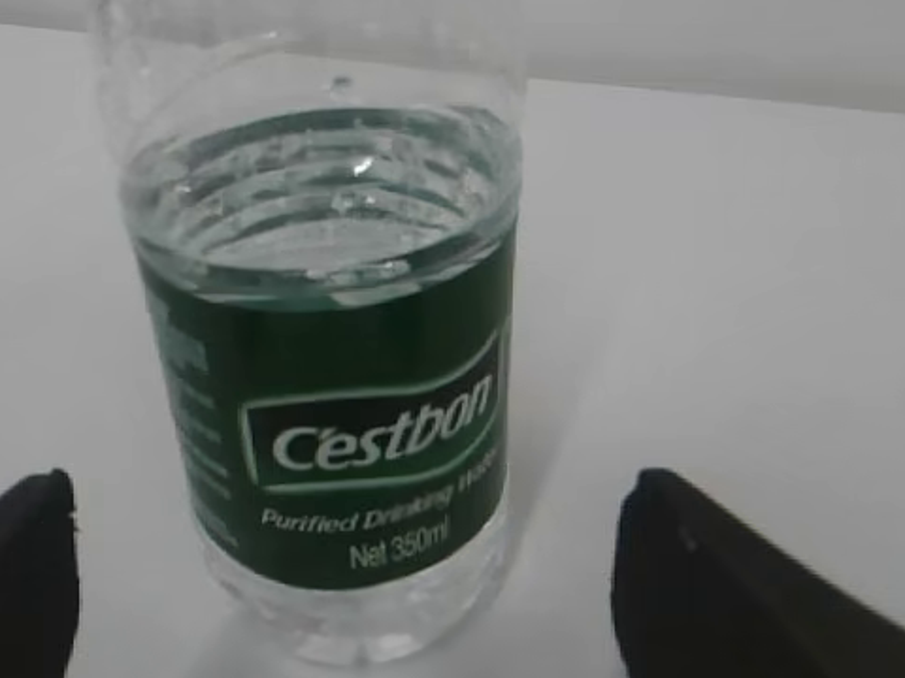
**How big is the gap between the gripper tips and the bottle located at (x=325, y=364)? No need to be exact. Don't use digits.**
two centimetres

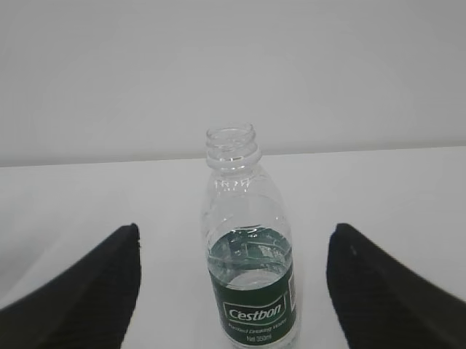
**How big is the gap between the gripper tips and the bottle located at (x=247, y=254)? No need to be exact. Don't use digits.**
ten centimetres

